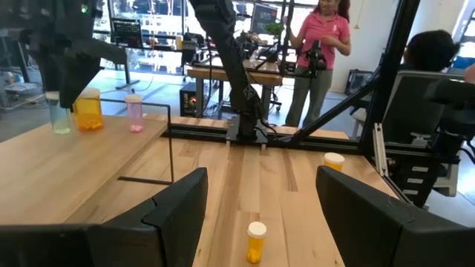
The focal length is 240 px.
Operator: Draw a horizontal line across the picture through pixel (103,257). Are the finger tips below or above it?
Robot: above
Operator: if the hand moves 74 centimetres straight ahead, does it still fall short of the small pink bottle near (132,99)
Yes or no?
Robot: no
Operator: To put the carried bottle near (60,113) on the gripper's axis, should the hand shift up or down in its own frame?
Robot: down
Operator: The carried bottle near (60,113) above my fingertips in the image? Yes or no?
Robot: yes
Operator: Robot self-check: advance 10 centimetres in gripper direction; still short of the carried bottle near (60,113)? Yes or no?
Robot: yes
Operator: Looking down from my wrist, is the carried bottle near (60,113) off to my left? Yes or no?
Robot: yes
